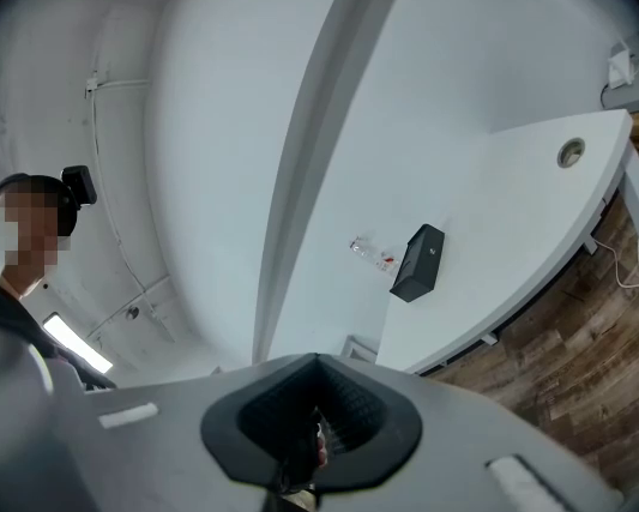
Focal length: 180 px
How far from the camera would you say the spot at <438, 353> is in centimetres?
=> 31.5
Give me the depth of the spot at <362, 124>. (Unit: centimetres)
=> 65.6
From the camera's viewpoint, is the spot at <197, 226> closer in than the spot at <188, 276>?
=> Yes.
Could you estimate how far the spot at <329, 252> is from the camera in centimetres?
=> 101.0
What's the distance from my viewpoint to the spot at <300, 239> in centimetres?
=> 105.7
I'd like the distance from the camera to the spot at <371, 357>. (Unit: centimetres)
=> 113.1
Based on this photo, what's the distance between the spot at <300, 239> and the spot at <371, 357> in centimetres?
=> 94.1
